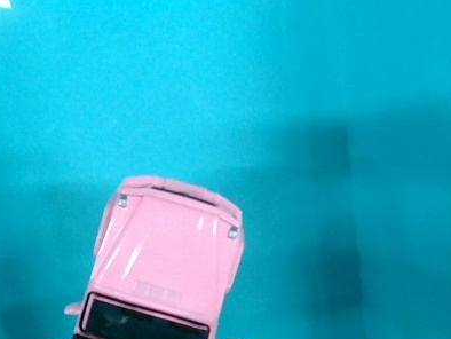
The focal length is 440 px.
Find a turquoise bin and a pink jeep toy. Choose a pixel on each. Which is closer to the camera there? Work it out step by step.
Turquoise bin: pixel (305, 71), depth ≈ 23.8 cm
Pink jeep toy: pixel (169, 235), depth ≈ 16.4 cm
Depths: 16.4 < 23.8
Closer: pink jeep toy
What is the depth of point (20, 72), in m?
0.229
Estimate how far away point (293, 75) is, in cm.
23.8
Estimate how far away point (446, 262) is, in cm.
18.9
